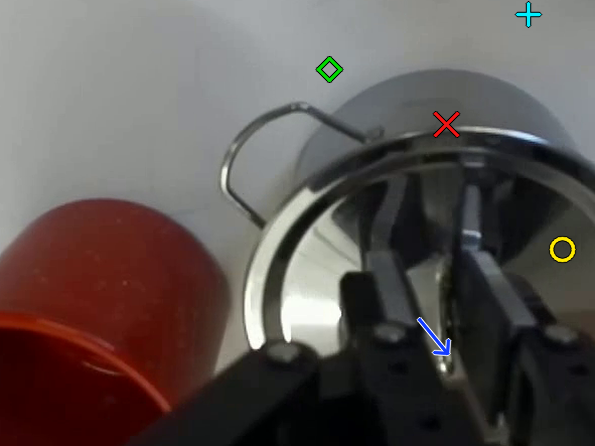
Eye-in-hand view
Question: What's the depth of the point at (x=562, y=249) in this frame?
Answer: 0.17 m

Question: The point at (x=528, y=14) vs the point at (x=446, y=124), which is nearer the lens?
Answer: the point at (x=446, y=124)

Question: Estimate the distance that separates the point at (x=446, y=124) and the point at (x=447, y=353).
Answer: 0.05 m

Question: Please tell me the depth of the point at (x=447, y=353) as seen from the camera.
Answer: 0.17 m

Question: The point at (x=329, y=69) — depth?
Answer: 0.23 m

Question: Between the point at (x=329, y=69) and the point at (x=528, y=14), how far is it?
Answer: 0.06 m

